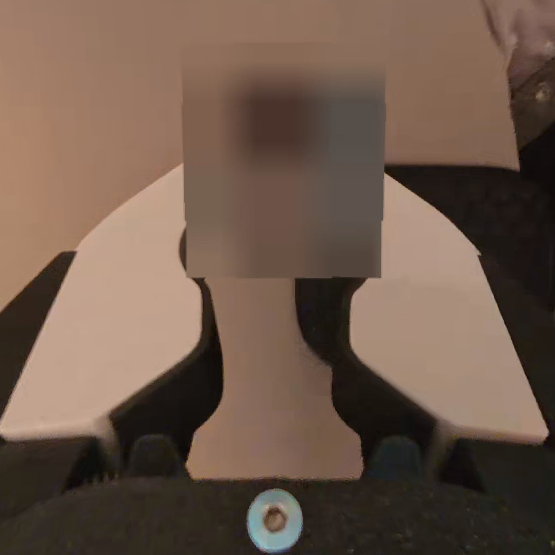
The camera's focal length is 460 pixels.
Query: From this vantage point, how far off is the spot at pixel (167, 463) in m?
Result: The depth of the spot at pixel (167, 463) is 0.062 m.
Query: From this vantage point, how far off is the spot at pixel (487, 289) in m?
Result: The depth of the spot at pixel (487, 289) is 0.086 m.
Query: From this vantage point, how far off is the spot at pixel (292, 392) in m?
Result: The depth of the spot at pixel (292, 392) is 0.296 m.
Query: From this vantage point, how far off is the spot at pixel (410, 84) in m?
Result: The depth of the spot at pixel (410, 84) is 0.276 m.
